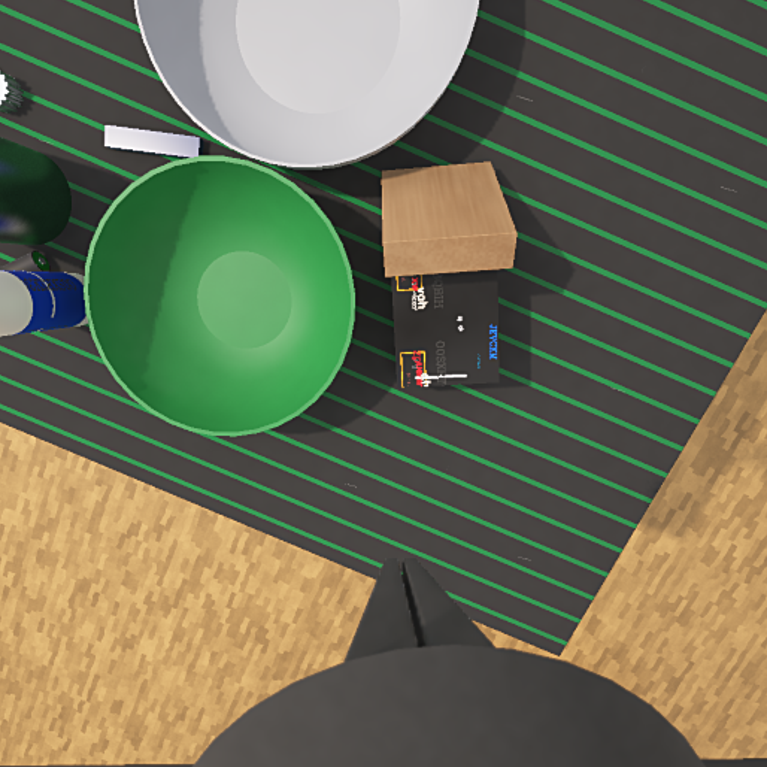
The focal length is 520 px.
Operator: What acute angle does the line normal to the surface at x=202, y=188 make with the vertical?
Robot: 61 deg.
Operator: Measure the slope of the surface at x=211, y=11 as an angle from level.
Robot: 30 deg.
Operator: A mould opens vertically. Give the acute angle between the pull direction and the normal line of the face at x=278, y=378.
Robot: 46 deg.
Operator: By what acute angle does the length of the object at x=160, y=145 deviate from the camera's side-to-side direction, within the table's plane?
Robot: 8 deg.
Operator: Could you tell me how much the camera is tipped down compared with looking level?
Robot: 79 deg.
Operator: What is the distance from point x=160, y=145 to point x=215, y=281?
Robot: 10.7 cm.
